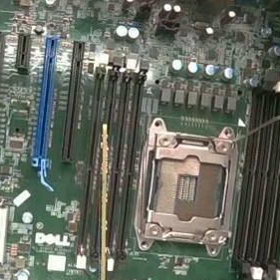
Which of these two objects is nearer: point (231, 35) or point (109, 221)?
point (109, 221)

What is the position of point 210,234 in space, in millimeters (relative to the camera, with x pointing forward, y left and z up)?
(312, -55, -74)

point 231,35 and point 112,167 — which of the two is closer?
point 112,167

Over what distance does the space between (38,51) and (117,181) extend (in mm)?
116

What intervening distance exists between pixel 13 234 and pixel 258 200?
0.194 metres

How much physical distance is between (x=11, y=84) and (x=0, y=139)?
0.042 metres

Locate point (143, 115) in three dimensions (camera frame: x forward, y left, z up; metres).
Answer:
(0.311, -0.002, 0.019)

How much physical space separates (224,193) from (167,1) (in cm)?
15.6

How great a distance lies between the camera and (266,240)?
0.323 meters

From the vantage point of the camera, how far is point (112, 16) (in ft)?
1.021

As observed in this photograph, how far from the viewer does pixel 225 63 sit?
1.073ft

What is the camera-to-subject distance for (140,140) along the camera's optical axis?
0.309 metres

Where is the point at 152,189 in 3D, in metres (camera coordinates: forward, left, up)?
(0.306, -0.010, -0.039)

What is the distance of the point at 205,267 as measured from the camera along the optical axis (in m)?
0.315

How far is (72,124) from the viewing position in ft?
0.974

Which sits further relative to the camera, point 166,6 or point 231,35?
point 231,35

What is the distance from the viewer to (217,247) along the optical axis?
1.039 feet

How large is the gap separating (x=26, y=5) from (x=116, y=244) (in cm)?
19.4

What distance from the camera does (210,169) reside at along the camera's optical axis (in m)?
0.317

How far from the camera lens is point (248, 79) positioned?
32.8 cm

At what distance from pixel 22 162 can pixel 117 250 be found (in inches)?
3.92
